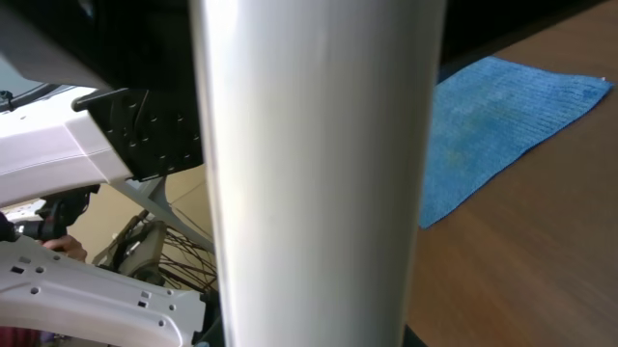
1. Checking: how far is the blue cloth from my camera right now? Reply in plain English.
Estimated at 50.7 cm.
